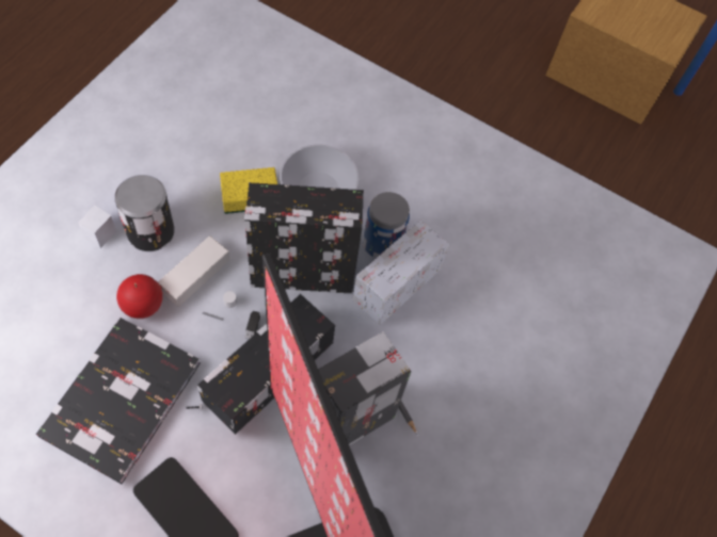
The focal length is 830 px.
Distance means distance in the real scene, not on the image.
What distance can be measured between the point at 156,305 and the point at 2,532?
960 millimetres

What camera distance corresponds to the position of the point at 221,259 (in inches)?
49.18

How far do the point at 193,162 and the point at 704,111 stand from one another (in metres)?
1.789

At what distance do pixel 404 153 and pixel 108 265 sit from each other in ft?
1.692

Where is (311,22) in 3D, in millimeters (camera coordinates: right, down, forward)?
(-149, -767, 2587)

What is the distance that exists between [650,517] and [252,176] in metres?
1.281

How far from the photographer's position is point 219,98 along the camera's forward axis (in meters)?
1.422

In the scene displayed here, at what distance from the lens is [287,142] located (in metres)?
1.390

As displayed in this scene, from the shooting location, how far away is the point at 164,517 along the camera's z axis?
1083 millimetres

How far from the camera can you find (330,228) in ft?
3.595

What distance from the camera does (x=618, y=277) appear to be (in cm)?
131.5

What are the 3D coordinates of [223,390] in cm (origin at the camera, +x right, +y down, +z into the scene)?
(-18.1, 16.4, 110.9)

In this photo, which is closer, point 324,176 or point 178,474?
point 178,474

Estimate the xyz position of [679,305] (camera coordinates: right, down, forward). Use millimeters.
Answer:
(496, 57, 1300)

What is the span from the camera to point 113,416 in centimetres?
113.2

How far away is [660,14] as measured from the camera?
92.58 inches

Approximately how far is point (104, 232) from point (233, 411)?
365mm

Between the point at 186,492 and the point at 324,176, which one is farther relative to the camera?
the point at 324,176

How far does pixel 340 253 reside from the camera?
45.42 inches

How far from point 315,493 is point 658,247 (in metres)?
0.706
